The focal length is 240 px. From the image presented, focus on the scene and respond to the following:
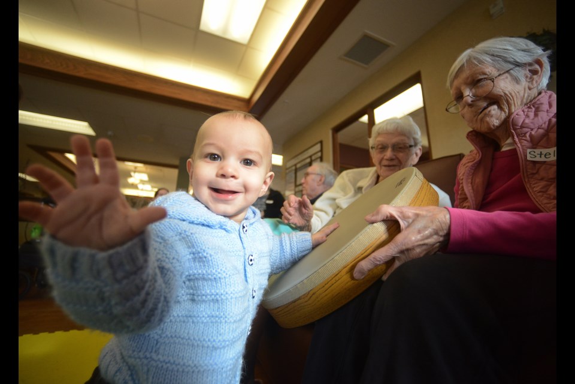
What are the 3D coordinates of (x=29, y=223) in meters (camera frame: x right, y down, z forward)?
(-5.86, 0.71, 5.34)

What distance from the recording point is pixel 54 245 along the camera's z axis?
32 centimetres

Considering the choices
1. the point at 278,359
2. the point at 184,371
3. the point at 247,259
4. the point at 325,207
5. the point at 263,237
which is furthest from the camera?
the point at 325,207

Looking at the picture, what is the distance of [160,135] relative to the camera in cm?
550

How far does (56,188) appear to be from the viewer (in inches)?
12.5

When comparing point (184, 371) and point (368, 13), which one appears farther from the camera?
point (368, 13)

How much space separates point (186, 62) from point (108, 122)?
279cm

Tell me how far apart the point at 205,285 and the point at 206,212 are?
18 centimetres

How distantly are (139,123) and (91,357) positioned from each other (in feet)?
15.3

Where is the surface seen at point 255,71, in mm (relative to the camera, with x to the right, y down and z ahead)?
(-488, -1838, 3588)

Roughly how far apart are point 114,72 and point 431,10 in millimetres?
4150

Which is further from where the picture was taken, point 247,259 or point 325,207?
point 325,207

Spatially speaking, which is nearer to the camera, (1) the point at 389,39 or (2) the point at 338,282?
(2) the point at 338,282

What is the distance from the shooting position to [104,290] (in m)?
0.35

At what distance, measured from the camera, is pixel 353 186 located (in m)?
1.98

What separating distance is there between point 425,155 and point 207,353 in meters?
4.22

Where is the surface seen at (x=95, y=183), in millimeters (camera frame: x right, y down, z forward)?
(-275, -12, 337)

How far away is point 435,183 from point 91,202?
1.67m

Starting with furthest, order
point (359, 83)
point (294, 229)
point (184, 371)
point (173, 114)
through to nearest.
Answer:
point (173, 114), point (359, 83), point (294, 229), point (184, 371)

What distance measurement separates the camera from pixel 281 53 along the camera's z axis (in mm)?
3014

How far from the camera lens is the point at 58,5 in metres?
2.63

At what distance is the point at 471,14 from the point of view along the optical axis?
208cm

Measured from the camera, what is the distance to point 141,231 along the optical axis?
363mm
